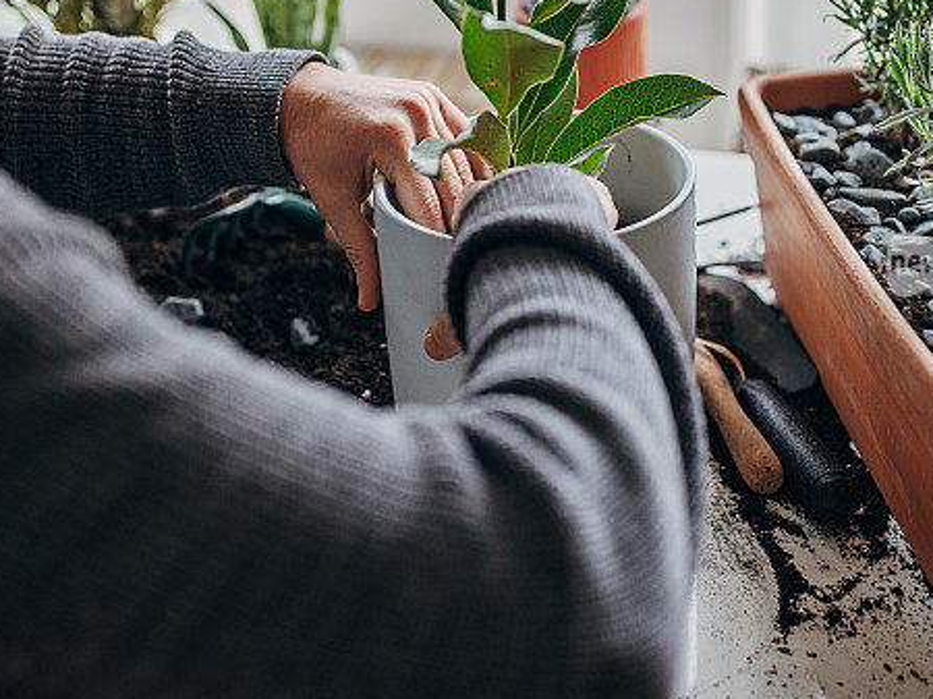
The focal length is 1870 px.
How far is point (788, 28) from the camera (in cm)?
163.2
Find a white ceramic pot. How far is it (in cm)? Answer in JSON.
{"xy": [643, 233], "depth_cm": 100.9}
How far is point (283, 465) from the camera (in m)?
0.758
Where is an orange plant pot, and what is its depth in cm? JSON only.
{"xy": [616, 57], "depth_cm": 132.8}
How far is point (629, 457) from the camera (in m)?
0.819
